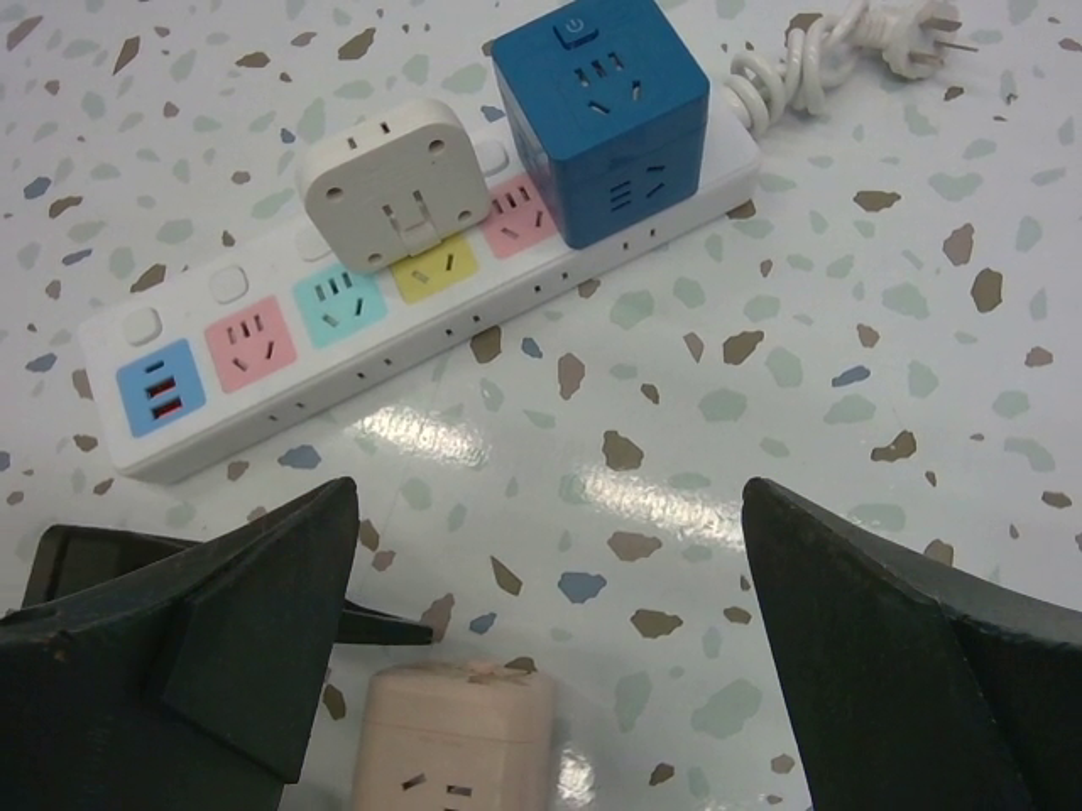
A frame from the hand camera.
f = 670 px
**Question:** Hey, how would you shift the white power strip @ (252, 424) so it ends up where the white adapter @ (393, 185) is? Use the camera's left/right, up/down and forward/back.
**Answer:** 68 millimeters right, 88 millimeters up and 38 millimeters back

**Question:** Tell me whether the white power strip @ (252, 424) is left or right of the pink cube @ (459, 742) in the image.
**Answer:** Left

**Question:** The white adapter @ (393, 185) is where the blue cube @ (601, 112) has to end up. Which way does it move, left or right?
**Answer:** Left

**Question:** Is the white adapter @ (393, 185) too wide for a 150 millimeters grip? Reply YES or NO.
**Answer:** NO

**Question:** Which direction in the image, down or up, should the white power strip @ (252, 424) be moved toward the pink cube @ (459, 742)?
**Answer:** Down

**Question:** Is the blue cube @ (601, 112) down or up from the pink cube @ (459, 742), going by the image?
**Answer:** Up

